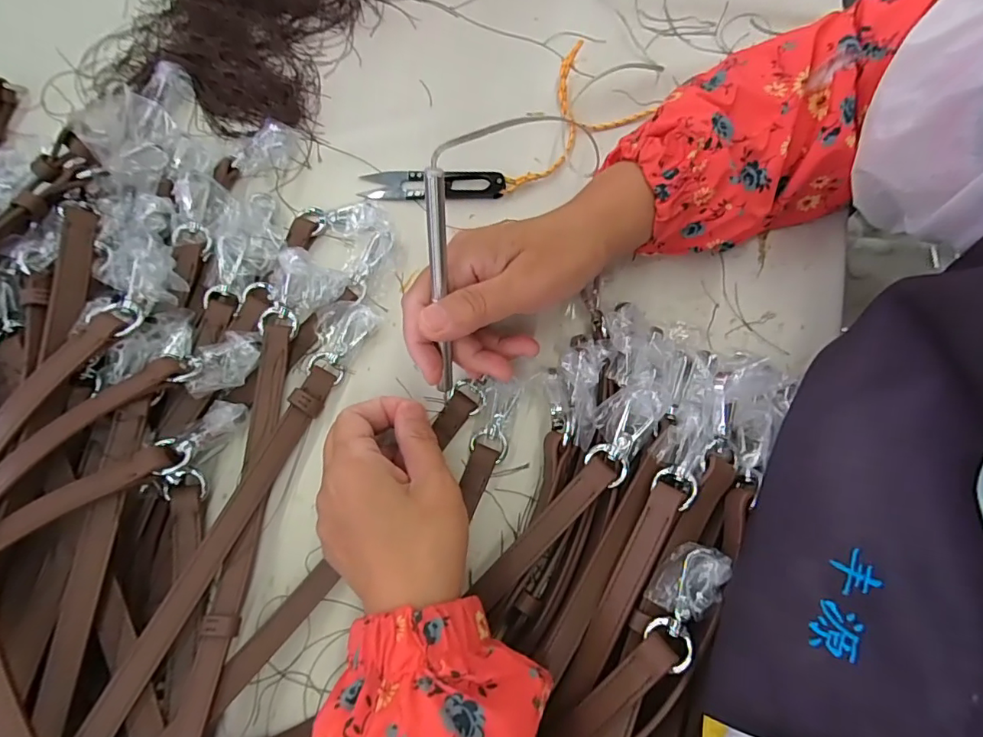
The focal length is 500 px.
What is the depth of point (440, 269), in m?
0.256
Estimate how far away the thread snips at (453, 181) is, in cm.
35.1
